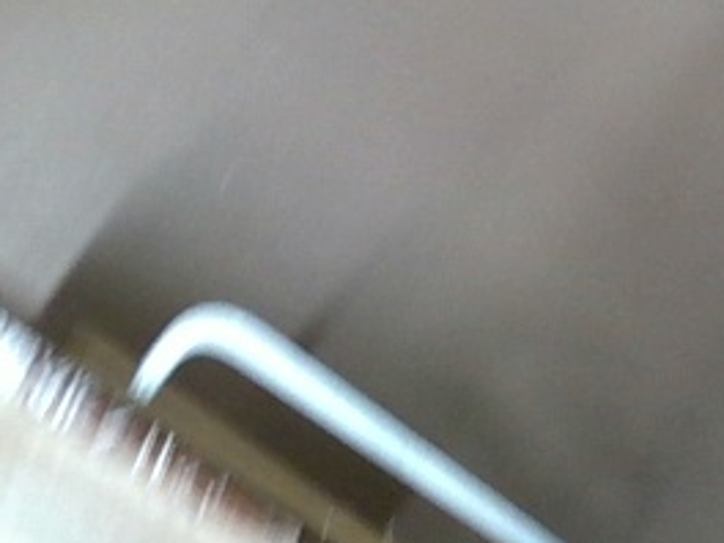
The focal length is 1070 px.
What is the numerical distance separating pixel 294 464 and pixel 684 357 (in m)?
0.178

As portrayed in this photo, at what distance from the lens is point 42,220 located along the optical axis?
17.83 inches

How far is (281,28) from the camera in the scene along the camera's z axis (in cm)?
45.6

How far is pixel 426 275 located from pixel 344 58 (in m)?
0.097

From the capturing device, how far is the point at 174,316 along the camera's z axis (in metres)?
0.455

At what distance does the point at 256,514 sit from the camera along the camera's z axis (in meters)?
0.282

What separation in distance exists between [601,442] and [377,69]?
0.621 feet

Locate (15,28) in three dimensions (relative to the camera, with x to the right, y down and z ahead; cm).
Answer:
(-13.8, -9.7, 45.3)

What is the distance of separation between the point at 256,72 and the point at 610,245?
0.168 m

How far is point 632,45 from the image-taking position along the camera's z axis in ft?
1.512

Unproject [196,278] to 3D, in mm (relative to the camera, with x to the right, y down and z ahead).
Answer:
(-68, 3, 455)

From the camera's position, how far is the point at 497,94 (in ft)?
1.505

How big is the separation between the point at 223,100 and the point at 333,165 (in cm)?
5.2

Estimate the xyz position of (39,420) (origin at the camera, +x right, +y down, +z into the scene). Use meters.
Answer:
(-0.096, 0.046, 0.331)

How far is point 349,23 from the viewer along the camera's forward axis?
0.457 m

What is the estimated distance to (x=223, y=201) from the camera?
0.455m

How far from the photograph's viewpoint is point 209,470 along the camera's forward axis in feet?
0.925

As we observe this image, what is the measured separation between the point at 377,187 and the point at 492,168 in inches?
1.98
